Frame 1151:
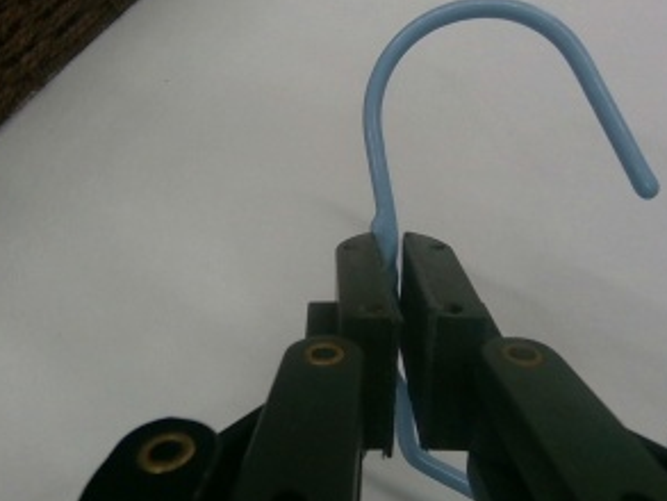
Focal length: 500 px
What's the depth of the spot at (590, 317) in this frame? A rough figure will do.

Around 159 millimetres.

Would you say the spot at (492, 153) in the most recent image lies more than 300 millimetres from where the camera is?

No.

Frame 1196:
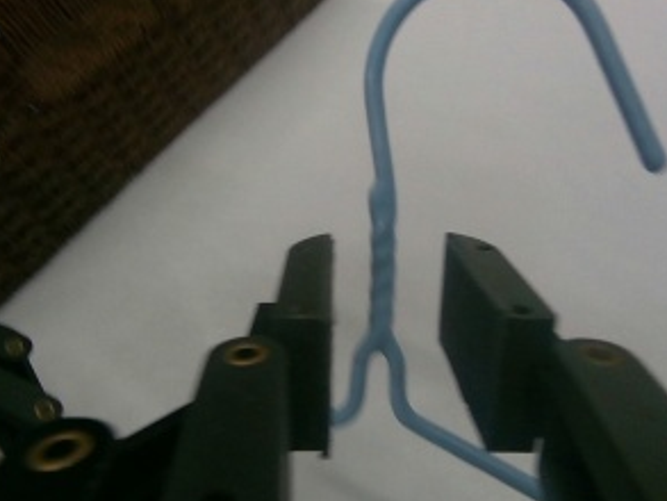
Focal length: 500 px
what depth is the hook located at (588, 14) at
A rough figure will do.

Around 294 millimetres.

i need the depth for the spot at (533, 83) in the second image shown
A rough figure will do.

Around 276 millimetres.

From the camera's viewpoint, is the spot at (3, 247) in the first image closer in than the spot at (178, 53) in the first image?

Yes.

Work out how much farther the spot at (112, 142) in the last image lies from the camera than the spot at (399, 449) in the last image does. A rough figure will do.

Around 102 millimetres.

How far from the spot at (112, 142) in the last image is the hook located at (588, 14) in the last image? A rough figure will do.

Around 293 millimetres.

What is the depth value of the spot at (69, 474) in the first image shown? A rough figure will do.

Around 164 millimetres.

